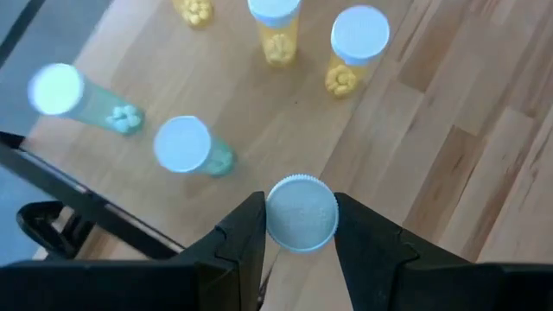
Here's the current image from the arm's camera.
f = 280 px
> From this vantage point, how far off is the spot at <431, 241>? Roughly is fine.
0.32 m
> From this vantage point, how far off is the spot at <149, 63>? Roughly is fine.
0.20 m
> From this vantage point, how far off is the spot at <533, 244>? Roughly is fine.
0.31 m
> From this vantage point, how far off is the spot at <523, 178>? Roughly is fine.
0.32 m
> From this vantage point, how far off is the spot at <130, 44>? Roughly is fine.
0.20 m
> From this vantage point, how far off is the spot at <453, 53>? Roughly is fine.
0.34 m
